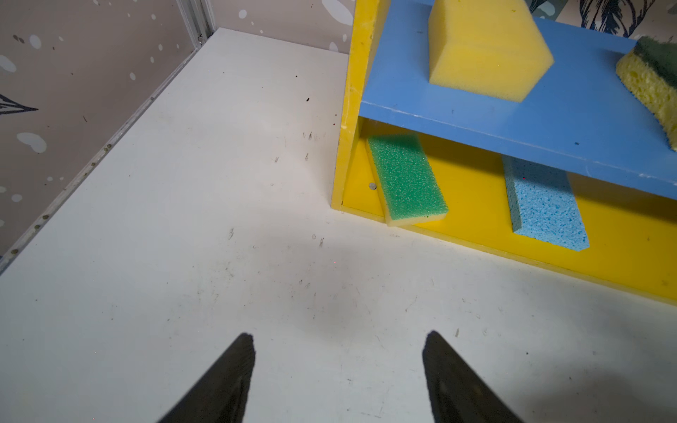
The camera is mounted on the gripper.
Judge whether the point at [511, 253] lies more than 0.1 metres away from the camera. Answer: Yes
